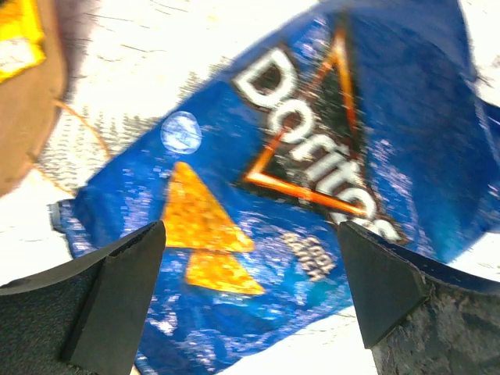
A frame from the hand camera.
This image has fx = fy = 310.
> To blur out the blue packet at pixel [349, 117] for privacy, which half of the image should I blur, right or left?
right
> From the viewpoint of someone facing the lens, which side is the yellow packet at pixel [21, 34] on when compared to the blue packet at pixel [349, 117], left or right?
right
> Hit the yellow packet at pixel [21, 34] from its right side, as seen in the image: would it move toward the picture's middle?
no
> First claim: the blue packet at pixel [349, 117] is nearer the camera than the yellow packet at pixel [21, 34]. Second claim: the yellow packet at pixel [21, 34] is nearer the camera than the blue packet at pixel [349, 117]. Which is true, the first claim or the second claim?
the first claim
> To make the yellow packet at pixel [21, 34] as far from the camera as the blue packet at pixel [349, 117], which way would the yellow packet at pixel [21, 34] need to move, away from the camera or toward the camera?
toward the camera
